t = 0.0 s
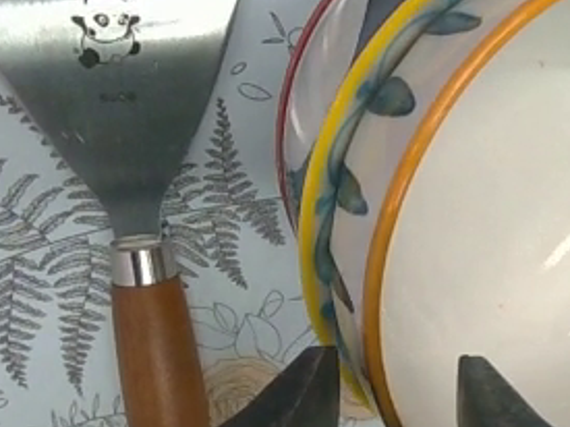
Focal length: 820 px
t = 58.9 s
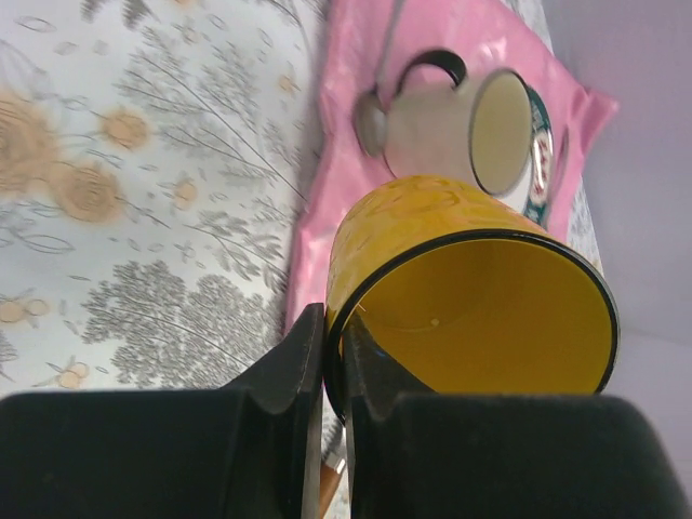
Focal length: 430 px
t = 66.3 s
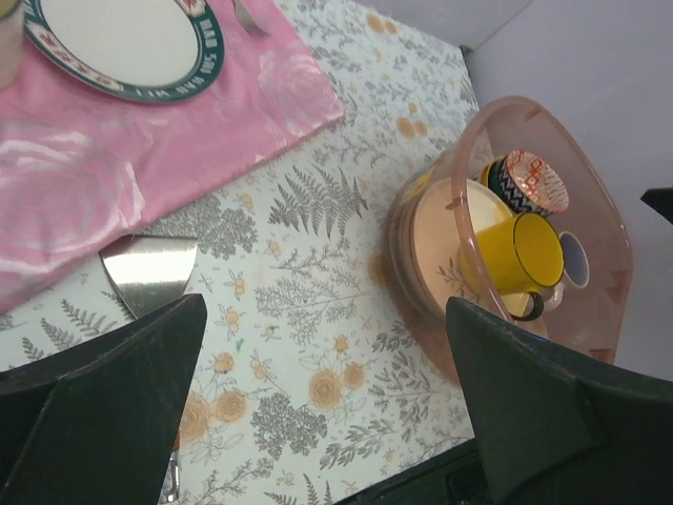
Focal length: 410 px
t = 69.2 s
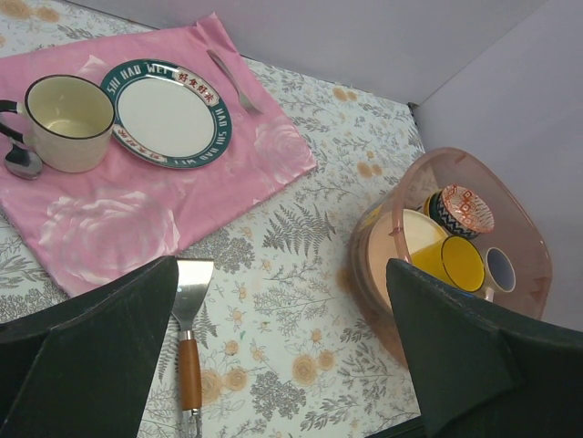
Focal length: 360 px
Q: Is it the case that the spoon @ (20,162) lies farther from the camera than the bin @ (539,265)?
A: no
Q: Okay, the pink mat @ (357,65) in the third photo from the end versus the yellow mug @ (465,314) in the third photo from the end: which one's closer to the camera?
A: the yellow mug
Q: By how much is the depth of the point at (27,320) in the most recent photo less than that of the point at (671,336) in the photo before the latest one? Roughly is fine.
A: 54 cm
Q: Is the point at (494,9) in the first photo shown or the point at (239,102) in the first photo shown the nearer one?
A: the point at (494,9) in the first photo shown
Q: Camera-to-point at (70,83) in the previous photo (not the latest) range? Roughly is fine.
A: 37 cm
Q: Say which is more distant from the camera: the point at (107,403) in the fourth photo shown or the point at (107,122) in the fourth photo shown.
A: the point at (107,122) in the fourth photo shown
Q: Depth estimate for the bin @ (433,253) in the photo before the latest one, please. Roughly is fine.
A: 49 cm
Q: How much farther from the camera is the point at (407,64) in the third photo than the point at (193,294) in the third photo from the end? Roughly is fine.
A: 46 cm
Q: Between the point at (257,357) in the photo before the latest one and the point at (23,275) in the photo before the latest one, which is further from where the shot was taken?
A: the point at (257,357) in the photo before the latest one
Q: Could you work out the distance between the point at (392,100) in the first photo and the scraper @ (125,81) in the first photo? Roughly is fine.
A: 13 cm
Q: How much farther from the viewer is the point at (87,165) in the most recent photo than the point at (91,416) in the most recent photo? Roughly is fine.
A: 37 cm
